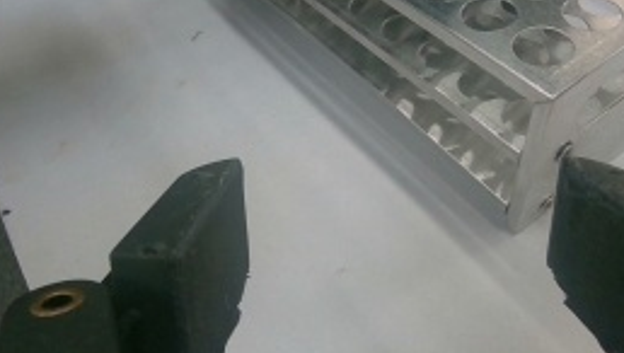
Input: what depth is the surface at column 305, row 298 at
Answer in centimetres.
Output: Roughly 20.1 centimetres from the viewpoint.
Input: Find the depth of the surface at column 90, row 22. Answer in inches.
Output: It's roughly 13.6 inches from the lens.
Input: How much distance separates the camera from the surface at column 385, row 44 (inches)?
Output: Roughly 8.6 inches from the viewpoint.
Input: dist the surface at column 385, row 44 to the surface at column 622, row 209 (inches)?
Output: 6.0 inches
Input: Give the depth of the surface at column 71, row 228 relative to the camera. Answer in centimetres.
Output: It's roughly 24.5 centimetres from the lens.
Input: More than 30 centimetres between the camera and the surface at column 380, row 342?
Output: no
